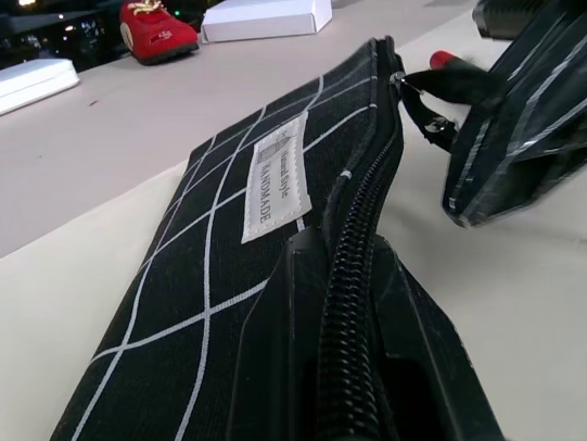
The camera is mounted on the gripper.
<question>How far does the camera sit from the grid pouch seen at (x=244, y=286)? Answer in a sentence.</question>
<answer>The distance from the camera to the grid pouch seen at (x=244, y=286) is 12 centimeters.</answer>
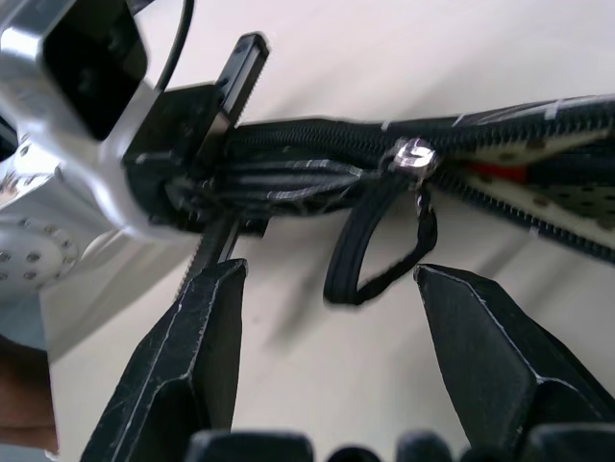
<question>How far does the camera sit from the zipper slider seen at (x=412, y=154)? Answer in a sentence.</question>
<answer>The distance from the camera to the zipper slider seen at (x=412, y=154) is 10 centimeters.</answer>
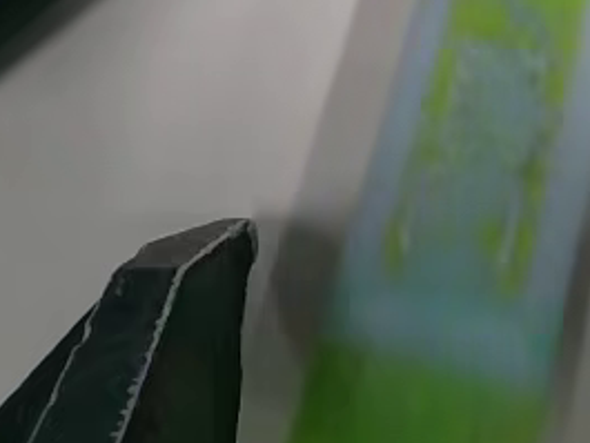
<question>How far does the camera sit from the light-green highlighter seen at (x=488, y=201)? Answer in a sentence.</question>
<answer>The distance from the camera to the light-green highlighter seen at (x=488, y=201) is 10 centimeters.</answer>
